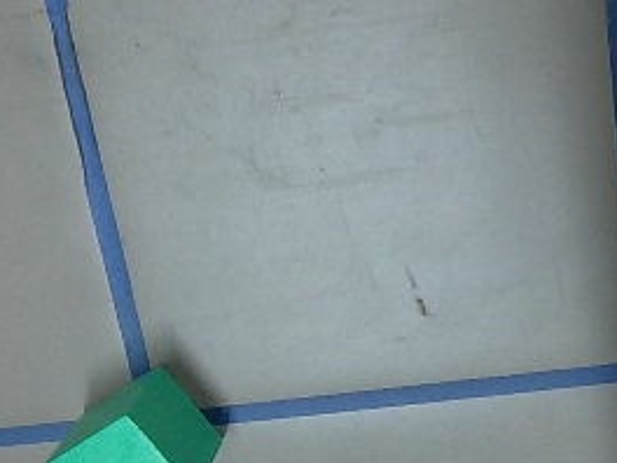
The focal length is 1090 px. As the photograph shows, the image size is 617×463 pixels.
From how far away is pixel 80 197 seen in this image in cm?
51.7

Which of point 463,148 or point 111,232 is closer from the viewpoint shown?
point 463,148

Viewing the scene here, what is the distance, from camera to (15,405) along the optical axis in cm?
55.8

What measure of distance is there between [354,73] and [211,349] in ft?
0.49

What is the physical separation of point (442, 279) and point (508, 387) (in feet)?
0.20

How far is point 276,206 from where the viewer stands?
0.50 m

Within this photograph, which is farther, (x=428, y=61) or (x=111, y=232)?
(x=111, y=232)

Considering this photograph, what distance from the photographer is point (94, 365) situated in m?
0.54

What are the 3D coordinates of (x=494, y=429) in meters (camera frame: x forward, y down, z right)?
(0.520, 0.095, 0.089)

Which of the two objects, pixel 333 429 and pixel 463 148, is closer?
pixel 463 148

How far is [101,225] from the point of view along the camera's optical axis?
1.706 ft

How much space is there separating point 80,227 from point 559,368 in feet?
0.75

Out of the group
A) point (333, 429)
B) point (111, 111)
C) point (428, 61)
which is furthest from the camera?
point (333, 429)

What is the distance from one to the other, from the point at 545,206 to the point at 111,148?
0.20 metres

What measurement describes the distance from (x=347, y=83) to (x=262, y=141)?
4.6 centimetres

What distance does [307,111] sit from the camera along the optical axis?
486 millimetres

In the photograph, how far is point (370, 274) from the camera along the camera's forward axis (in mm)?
506

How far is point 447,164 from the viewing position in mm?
483

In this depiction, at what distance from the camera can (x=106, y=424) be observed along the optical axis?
19.51 inches

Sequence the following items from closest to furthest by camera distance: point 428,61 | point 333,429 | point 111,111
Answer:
point 428,61, point 111,111, point 333,429

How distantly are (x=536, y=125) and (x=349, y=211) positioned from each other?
0.305 feet

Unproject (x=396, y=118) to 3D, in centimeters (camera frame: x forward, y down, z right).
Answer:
(48.0, -5.0, 3.8)

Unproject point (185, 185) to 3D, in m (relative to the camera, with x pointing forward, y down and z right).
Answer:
(0.507, -0.021, -0.054)
